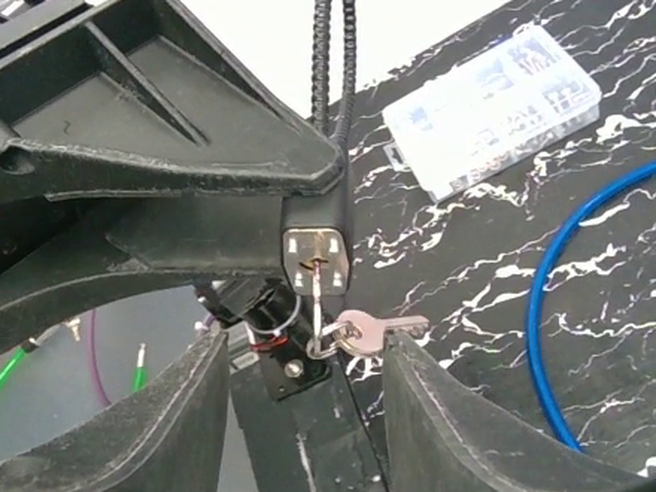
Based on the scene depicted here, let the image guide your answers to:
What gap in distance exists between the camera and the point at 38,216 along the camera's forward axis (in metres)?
0.198

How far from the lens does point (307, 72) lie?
877 millimetres

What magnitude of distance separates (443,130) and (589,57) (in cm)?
18.6

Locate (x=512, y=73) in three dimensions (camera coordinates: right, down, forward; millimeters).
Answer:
(201, -189, 716)

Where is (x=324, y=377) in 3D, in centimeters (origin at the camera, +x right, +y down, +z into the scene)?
(-0.4, 13.4, 65.3)

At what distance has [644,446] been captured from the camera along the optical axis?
19.90 inches

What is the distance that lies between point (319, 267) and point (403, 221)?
1.819 feet

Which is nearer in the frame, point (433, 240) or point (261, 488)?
point (261, 488)

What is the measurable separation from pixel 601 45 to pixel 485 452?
0.760 m

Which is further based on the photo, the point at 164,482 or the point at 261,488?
the point at 261,488

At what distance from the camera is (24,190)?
0.534 ft

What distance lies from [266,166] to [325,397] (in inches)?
19.98

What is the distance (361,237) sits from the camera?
72.9 centimetres

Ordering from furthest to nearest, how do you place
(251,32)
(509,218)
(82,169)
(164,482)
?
1. (251,32)
2. (509,218)
3. (82,169)
4. (164,482)

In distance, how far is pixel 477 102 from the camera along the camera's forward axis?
719mm

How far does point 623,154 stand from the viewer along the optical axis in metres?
0.650

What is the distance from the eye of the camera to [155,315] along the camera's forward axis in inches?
31.18

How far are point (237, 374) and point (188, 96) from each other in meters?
0.553

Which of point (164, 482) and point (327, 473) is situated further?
point (327, 473)

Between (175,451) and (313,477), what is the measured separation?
0.551 meters

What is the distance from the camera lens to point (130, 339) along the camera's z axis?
30.97 inches

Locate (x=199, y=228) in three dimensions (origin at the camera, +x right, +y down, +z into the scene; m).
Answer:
(-0.040, -0.005, 0.201)

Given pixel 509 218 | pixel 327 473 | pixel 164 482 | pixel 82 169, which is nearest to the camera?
pixel 164 482
